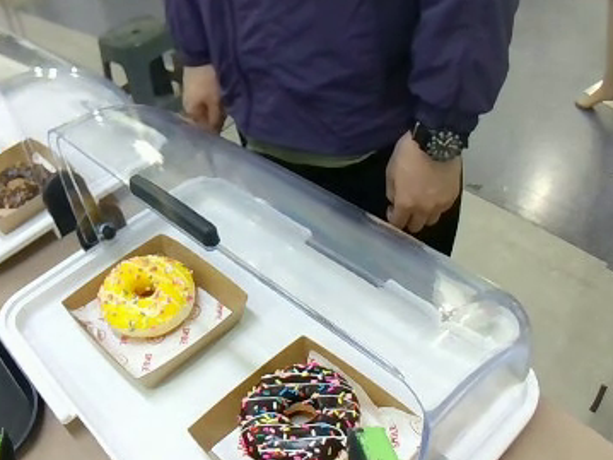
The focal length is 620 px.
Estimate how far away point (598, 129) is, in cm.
200.7
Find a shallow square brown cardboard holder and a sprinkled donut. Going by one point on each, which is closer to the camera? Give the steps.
Shallow square brown cardboard holder: pixel (210, 279), depth ≈ 60.4 cm
Sprinkled donut: pixel (313, 390), depth ≈ 46.6 cm
Comparison: 46.6 < 60.4
Answer: sprinkled donut
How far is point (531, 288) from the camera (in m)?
1.550
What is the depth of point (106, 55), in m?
2.538
